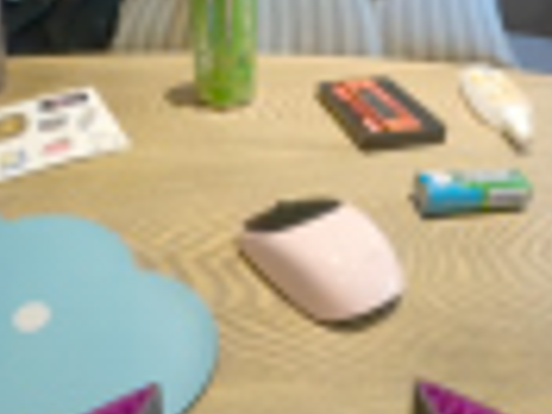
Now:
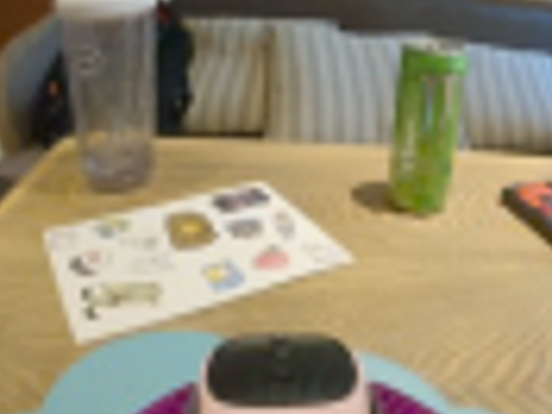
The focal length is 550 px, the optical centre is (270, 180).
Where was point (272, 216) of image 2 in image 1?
[82, 113]
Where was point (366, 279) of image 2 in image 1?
[131, 161]
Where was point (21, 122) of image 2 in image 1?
out of view
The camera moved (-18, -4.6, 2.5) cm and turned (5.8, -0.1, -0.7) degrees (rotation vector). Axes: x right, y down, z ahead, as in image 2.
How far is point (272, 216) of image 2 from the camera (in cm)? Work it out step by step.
In image 1: (82, 113)
Lens distortion: too large to triangulate
Estimated depth ≈ 47.9 cm
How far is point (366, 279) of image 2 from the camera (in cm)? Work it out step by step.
In image 1: (131, 161)
Lens distortion: small
Corrected for the turn = (131, 161) rotated by (-5.8, 0.1, 0.7) degrees = (132, 215)
Parallax in x = 132 - 366 = -234 px
Pixels from centre = 132 - 270 = -138 px
Depth = (focal length × move right - pixels from centre × move ahead) / parallax = (550 × (-18) - (-138) × 2.5) / (-234) = (-9900 - (-345)) / (-234) = -9555 / (-234) = 40.8 cm
